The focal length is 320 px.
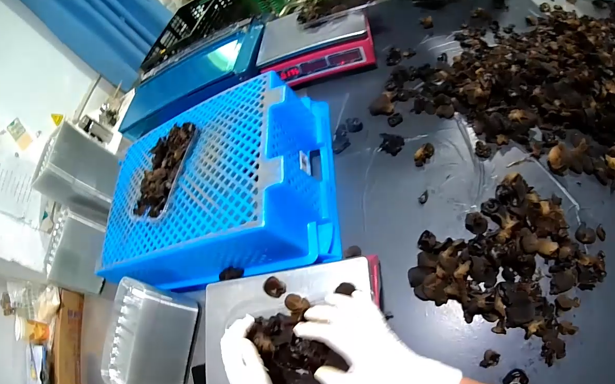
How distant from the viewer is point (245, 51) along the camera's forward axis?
2.509 ft

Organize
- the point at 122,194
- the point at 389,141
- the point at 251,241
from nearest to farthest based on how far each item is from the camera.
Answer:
the point at 251,241 < the point at 389,141 < the point at 122,194

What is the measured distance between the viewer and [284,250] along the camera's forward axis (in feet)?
1.819

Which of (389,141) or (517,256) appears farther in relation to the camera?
(389,141)

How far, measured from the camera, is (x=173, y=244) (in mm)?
534

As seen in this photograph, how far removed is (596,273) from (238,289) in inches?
23.37

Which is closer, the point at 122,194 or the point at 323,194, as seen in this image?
the point at 323,194

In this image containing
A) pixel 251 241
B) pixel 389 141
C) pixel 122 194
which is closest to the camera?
pixel 251 241

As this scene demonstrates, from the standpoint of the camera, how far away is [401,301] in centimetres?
47.7

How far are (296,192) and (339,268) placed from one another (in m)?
0.145

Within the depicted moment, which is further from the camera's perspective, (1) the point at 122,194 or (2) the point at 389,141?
(1) the point at 122,194

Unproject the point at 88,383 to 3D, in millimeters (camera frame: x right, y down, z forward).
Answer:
(-786, 612, 759)

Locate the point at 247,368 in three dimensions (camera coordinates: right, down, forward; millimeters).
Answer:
(-77, 209, 335)

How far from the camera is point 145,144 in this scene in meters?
0.732

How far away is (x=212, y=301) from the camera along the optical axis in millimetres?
503

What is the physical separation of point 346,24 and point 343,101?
0.653ft

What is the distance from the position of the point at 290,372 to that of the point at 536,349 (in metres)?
0.369

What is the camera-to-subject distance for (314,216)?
0.562 meters

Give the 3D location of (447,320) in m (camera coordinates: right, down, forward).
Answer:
(0.216, 0.194, 0.429)

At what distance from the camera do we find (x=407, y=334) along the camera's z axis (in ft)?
1.489

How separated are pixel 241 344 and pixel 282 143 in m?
0.365

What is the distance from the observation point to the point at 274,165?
19.82 inches

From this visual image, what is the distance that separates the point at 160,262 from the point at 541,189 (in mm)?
723
